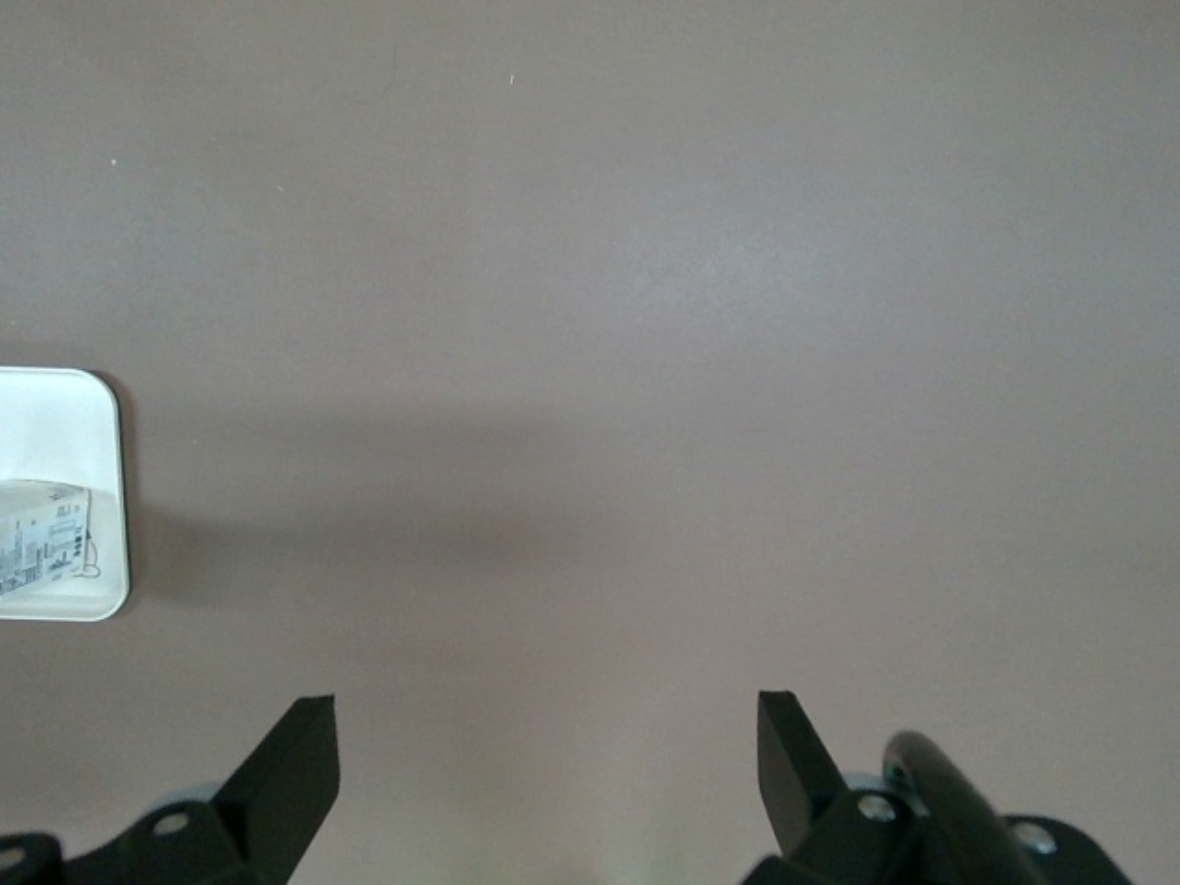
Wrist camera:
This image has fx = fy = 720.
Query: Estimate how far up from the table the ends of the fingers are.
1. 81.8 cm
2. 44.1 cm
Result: 2. 44.1 cm
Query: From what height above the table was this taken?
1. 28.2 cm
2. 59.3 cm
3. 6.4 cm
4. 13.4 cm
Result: 2. 59.3 cm
